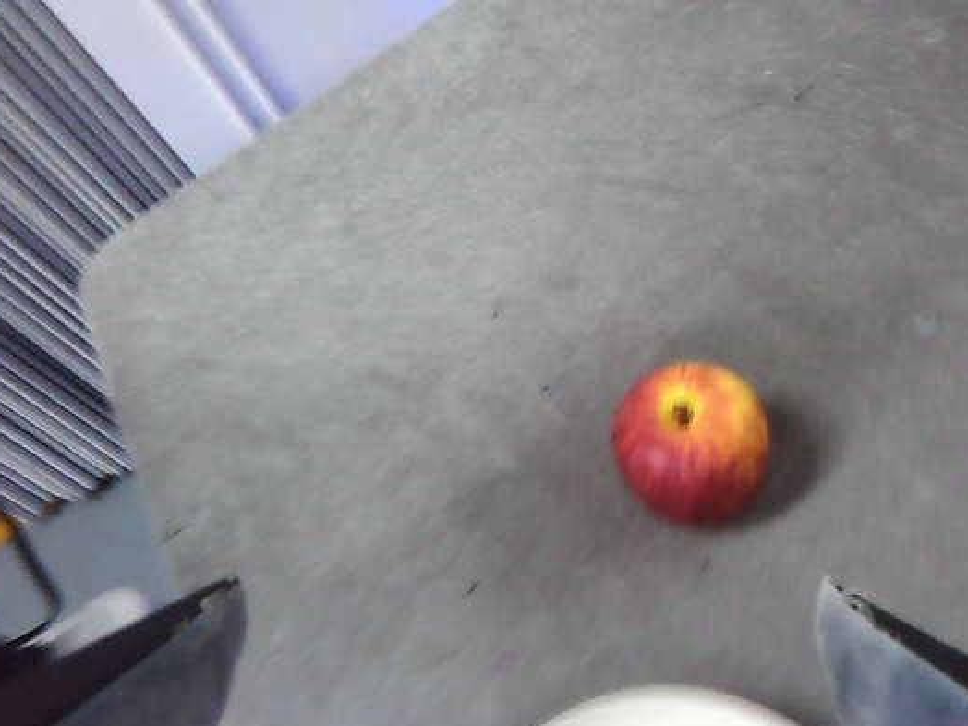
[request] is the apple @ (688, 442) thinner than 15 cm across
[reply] Yes
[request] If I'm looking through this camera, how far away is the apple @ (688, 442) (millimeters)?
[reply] 364 mm
